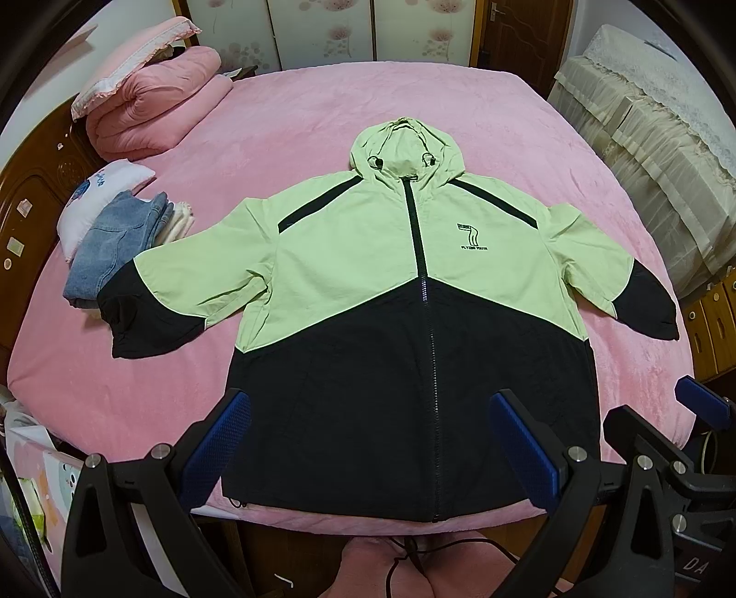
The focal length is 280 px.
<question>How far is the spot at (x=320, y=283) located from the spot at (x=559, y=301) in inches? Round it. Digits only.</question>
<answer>16</answer>
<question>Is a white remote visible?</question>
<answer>No</answer>
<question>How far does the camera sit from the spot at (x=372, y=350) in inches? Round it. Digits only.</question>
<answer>15</answer>
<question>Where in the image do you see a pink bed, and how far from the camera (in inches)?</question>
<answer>(x=321, y=115), 29 inches</answer>
